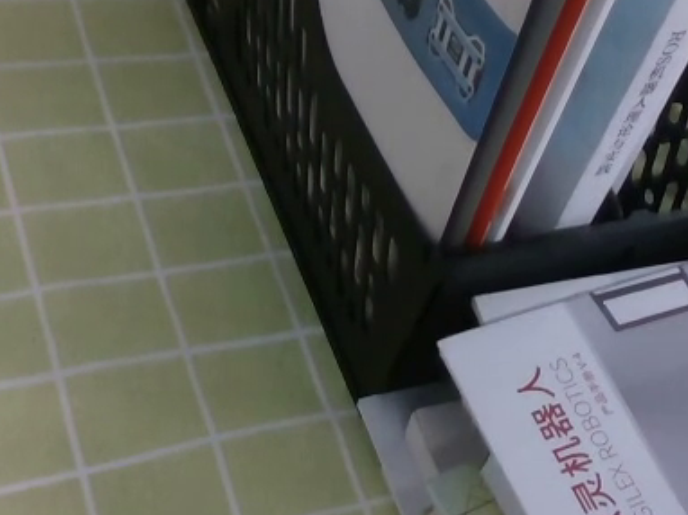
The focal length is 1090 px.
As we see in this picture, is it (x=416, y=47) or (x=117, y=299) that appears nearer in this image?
(x=416, y=47)

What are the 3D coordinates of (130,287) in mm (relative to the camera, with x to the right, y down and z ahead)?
(-91, 13, 478)

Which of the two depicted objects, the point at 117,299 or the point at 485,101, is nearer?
the point at 485,101

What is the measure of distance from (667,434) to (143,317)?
0.732 feet

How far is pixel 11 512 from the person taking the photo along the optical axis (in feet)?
1.332

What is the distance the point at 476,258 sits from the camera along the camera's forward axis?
37.2cm

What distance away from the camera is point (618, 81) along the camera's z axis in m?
0.330

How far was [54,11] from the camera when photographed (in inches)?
22.58

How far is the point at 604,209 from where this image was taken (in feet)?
1.342

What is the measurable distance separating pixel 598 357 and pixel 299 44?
0.181 m

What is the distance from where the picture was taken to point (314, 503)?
1.414 feet

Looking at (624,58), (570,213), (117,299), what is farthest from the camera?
(117,299)

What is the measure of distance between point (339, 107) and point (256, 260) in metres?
0.099

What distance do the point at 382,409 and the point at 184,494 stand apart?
85mm

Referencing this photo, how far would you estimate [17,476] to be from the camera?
41.5cm

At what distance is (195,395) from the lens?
0.450 meters

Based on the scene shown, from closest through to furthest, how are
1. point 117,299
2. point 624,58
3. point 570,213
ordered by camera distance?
point 624,58, point 570,213, point 117,299

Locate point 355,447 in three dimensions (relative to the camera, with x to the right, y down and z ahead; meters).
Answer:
(0.005, 0.079, 0.450)

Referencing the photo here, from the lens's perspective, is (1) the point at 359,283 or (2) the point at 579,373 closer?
(2) the point at 579,373

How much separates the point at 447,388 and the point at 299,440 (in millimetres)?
64

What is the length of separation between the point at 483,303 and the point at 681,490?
0.094 m

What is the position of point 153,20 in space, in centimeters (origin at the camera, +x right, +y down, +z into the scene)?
(-9.7, -12.2, 58.5)

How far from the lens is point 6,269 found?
18.56 inches
